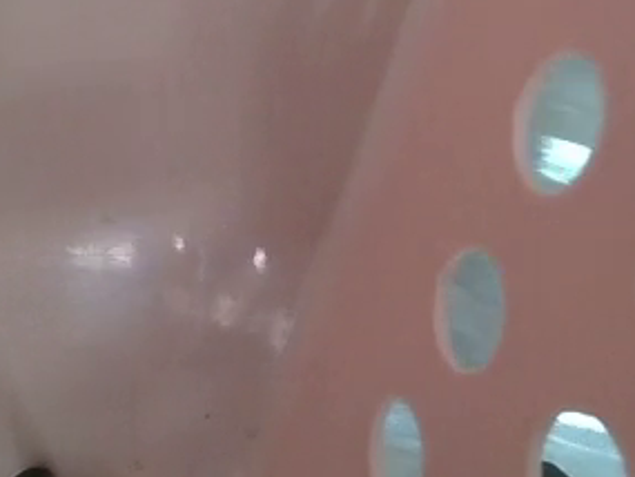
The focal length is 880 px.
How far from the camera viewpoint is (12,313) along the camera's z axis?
90 mm

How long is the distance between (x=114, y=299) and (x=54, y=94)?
2.3 cm

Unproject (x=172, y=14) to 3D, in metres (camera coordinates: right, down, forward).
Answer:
(-0.013, -0.020, 0.077)

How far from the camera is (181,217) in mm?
88

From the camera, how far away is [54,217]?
8.6 cm

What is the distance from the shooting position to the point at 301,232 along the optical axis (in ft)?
0.302

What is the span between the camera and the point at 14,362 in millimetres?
93

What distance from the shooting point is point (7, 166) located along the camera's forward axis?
0.083 meters

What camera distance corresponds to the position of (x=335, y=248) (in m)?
0.094

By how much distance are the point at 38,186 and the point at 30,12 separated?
0.057 feet

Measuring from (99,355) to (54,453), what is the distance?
0.051 feet

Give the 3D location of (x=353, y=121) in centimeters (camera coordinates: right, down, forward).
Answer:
(0.3, -1.2, 8.8)

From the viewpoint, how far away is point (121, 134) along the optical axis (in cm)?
8.3

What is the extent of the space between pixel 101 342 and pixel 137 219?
0.051 ft

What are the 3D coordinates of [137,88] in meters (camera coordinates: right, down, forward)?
(-0.017, -0.014, 0.081)

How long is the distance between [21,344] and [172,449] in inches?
0.89

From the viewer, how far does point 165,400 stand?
9.9 cm
